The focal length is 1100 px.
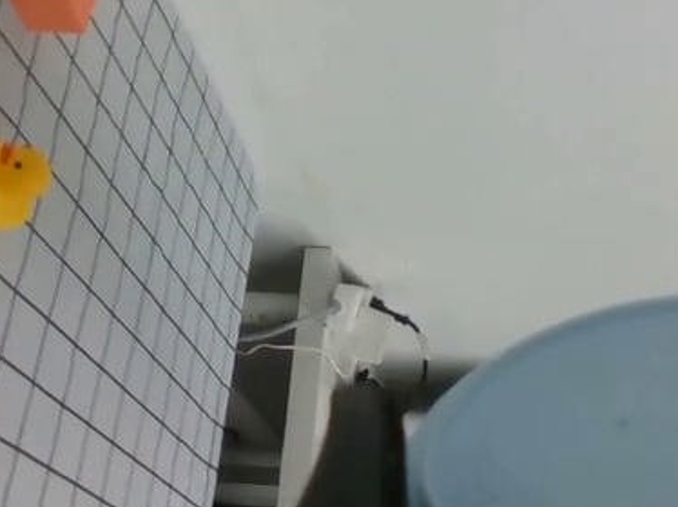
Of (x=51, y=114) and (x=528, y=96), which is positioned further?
(x=528, y=96)

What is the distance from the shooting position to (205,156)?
0.951m

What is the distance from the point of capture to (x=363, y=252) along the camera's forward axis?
125.5 cm

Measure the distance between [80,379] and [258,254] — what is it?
592mm

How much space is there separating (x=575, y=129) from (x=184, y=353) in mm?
383

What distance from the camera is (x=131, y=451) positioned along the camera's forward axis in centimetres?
79.7

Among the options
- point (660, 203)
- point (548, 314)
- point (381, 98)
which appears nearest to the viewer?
point (381, 98)

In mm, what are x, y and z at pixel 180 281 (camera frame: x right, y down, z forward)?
(-129, 23, 892)

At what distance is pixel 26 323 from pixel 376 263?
26.89 inches

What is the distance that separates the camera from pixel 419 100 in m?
0.947

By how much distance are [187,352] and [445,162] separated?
1.006 ft

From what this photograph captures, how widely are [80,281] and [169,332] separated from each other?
0.580 ft

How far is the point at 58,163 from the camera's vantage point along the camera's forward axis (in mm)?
667

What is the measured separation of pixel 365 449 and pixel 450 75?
820 millimetres

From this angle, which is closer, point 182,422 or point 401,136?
point 182,422

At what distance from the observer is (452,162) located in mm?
1036

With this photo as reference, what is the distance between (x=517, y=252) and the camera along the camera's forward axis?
1.191 m

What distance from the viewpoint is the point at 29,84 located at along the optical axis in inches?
24.68

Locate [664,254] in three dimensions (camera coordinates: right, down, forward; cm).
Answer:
(33.0, 0.0, 114.0)

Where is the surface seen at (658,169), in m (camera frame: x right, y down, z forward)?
(0.283, -0.075, 0.989)

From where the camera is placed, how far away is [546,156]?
39.30 inches

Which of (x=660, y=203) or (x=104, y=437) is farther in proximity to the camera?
(x=660, y=203)

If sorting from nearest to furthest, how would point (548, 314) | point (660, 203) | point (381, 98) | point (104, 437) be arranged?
point (104, 437), point (381, 98), point (660, 203), point (548, 314)
